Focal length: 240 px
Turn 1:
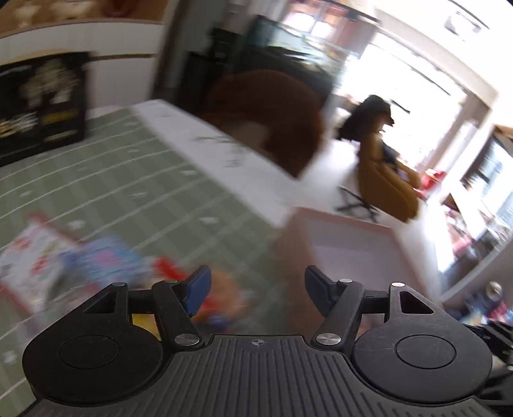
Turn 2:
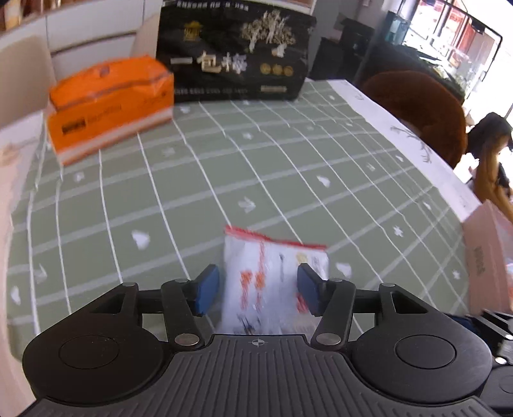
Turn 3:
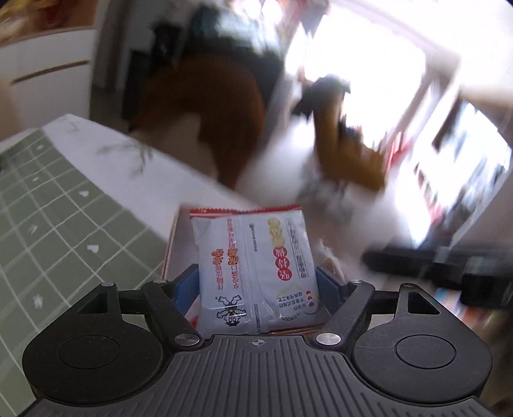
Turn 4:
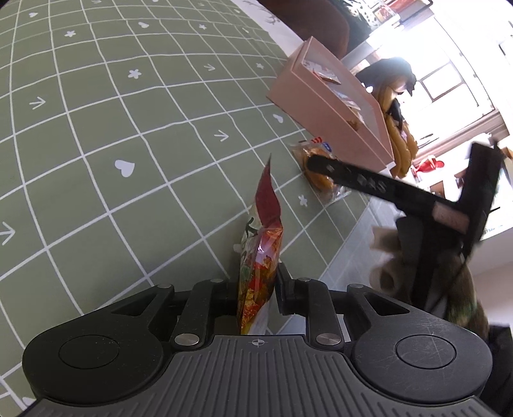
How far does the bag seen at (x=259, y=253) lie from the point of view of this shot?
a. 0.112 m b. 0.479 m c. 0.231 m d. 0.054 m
a

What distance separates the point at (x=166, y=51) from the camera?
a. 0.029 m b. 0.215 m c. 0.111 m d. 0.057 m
b

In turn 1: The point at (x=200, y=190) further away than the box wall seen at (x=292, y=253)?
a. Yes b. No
a

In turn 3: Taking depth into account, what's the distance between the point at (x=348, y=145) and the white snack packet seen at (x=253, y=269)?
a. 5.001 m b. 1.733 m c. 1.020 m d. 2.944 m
b

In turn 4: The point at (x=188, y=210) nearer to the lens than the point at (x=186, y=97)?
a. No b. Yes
b

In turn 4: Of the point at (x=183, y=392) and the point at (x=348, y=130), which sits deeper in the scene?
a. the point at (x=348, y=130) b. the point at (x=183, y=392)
a

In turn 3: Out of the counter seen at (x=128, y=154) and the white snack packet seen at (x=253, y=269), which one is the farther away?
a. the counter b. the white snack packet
a

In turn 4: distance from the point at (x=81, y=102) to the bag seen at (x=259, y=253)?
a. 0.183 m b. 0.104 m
a

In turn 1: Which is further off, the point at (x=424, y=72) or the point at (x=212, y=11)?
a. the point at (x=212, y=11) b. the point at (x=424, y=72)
b

